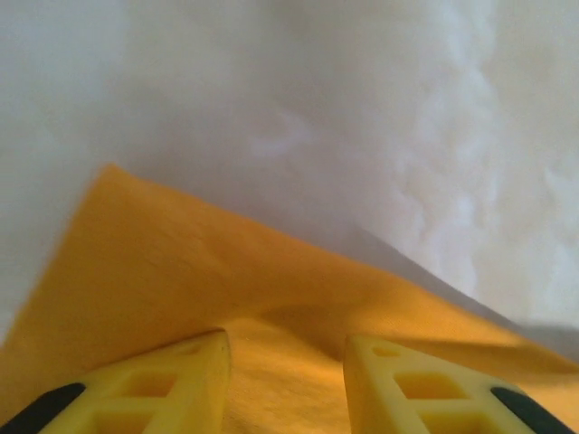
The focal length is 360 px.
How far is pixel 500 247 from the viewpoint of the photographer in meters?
0.12

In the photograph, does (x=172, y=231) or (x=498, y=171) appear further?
(x=498, y=171)

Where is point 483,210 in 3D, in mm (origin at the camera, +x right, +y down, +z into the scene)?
(65, -3, 115)

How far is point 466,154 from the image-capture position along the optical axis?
109 millimetres

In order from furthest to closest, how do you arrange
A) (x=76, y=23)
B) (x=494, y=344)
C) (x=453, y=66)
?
(x=494, y=344) > (x=453, y=66) > (x=76, y=23)

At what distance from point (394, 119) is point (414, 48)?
20mm

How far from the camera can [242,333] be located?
0.311ft

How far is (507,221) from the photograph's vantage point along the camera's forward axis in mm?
119

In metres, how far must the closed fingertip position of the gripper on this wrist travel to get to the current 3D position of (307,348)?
0.009

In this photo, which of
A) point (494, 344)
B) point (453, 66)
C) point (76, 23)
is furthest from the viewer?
point (494, 344)

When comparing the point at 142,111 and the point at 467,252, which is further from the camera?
the point at 467,252

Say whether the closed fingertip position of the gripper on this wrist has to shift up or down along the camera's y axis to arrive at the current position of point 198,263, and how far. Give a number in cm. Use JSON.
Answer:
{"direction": "up", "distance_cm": 2.4}

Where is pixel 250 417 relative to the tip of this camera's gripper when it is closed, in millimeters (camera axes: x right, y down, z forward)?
(-10, 22, 7)

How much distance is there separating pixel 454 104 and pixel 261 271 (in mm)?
75

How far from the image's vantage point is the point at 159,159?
0.271 feet

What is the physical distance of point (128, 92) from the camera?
7.8 centimetres

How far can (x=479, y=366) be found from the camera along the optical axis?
12.3cm

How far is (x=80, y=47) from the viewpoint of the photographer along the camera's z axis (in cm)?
7.4

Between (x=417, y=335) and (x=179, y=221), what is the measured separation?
8.1 cm

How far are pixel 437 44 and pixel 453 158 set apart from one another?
33mm

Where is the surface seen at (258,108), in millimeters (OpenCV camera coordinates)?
(-6, -27, 87)

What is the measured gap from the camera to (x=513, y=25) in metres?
0.11

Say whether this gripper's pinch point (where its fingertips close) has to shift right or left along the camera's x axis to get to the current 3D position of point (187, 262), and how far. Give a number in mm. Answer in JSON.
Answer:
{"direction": "left", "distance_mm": 24}

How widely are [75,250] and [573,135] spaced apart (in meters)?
0.16

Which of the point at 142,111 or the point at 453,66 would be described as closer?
the point at 142,111

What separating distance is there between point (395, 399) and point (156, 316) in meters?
0.06

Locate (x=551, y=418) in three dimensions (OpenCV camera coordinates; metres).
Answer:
(0.043, 0.032, 0.057)
